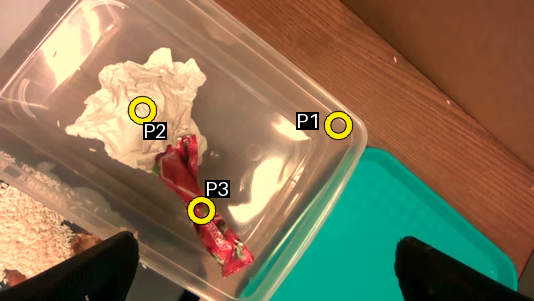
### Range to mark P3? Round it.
24 cm

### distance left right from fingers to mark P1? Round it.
6 cm to the right

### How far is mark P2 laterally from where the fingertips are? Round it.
12 cm to the left

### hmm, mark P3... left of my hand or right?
left

